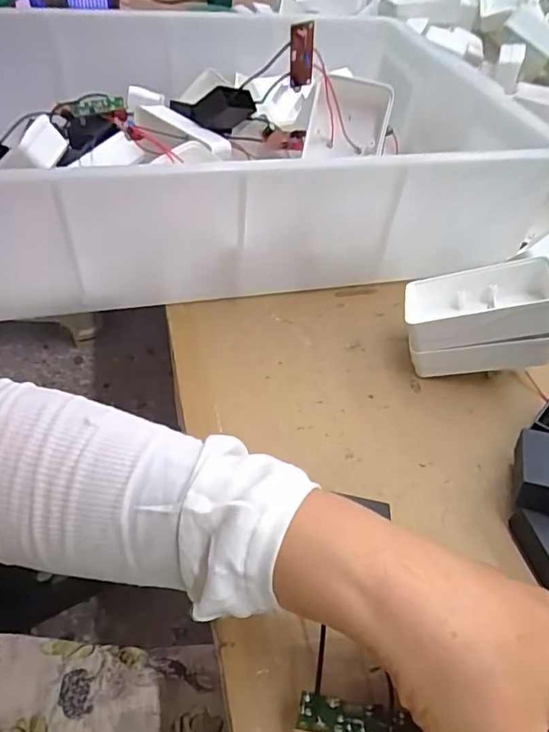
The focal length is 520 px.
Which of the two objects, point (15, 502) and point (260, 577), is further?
point (15, 502)

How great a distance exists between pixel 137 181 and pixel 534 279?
0.253 metres

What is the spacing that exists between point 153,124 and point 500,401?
13.67 inches

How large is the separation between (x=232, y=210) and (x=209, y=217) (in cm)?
1.5

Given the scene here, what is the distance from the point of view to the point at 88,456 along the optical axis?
0.625ft

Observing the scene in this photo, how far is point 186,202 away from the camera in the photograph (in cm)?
32.4

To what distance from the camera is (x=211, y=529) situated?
6.68 inches

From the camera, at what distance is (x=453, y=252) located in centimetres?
42.3

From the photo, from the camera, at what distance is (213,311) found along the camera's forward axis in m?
0.398

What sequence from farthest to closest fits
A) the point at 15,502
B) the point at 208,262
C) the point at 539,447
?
the point at 208,262 > the point at 539,447 > the point at 15,502

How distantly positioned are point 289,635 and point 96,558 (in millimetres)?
95

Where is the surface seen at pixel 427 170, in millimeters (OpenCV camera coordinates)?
(101, -127, 360)

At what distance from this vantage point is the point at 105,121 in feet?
1.504

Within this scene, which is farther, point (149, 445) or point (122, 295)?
point (122, 295)

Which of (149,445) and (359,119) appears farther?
(359,119)

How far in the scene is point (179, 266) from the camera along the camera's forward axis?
14.34 inches

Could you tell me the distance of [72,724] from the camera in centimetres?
32.7

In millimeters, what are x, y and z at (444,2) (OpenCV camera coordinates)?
(222, -470, 739)

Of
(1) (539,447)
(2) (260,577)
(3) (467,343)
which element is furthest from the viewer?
(3) (467,343)

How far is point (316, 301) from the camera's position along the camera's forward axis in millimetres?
409

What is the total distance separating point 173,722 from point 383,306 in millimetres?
341

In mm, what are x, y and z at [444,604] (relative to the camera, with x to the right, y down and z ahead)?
(51, 71, 146)

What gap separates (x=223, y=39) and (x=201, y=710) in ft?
2.047
